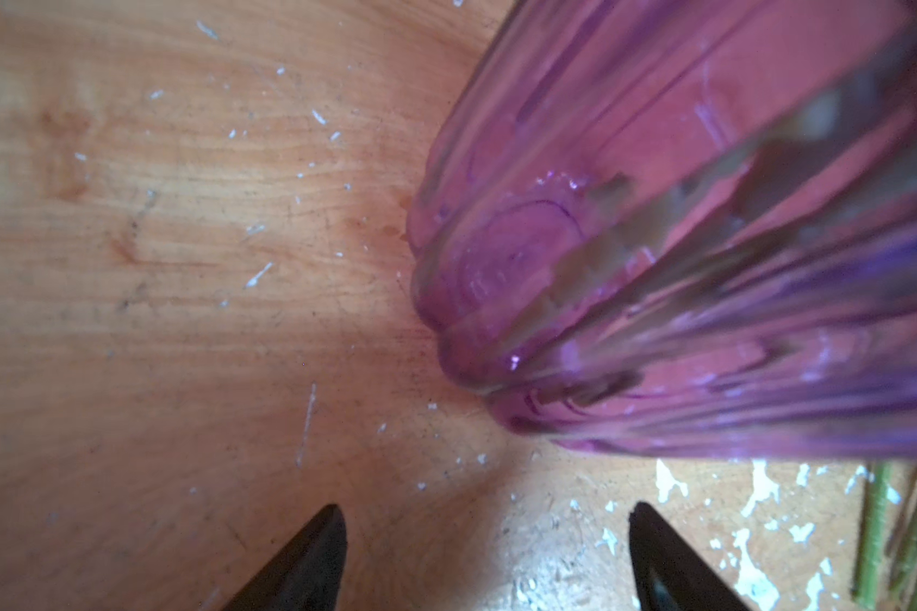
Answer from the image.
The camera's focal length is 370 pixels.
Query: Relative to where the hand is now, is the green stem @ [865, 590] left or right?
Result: right
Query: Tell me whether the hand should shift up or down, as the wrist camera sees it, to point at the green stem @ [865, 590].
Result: down
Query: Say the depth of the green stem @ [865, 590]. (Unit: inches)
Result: 6.3
